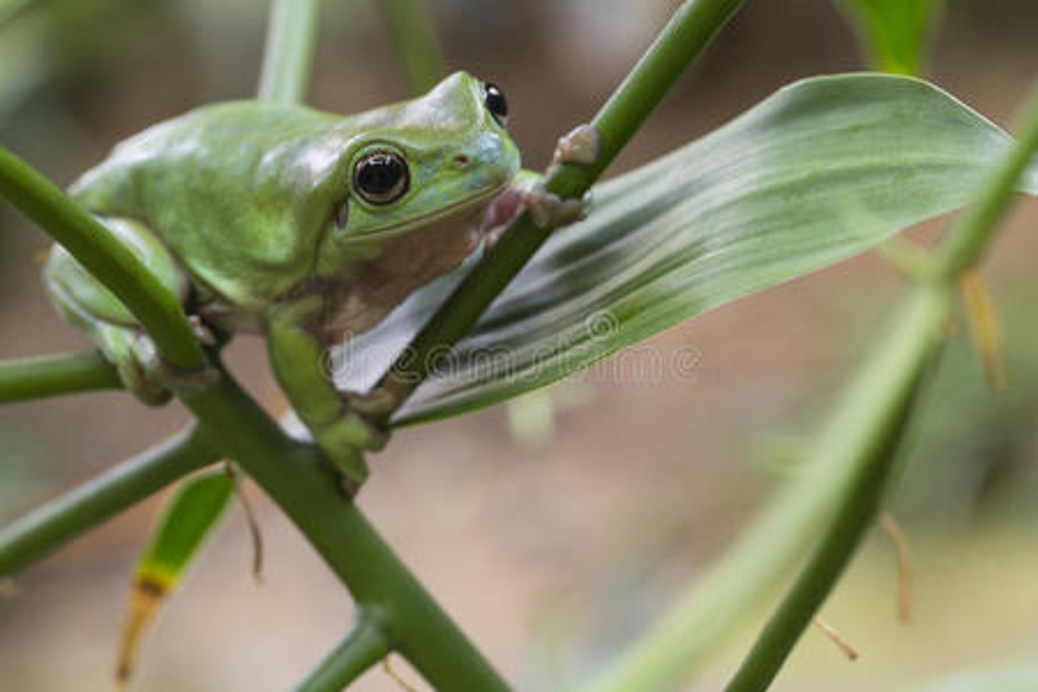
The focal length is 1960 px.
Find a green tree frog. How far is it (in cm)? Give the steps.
Pixel: (298, 234)
Edges: (58, 303), (515, 164)
Span in the image = √((515 - 58)² + (303 - 164)²) = 478 px
True span ≈ 6.5 cm
Distance = focal length · true span / span in the image = 1960 · 6.5 / 478 = 26.7 cm
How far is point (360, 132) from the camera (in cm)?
25.4
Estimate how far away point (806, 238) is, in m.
0.200
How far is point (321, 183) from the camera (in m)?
0.262
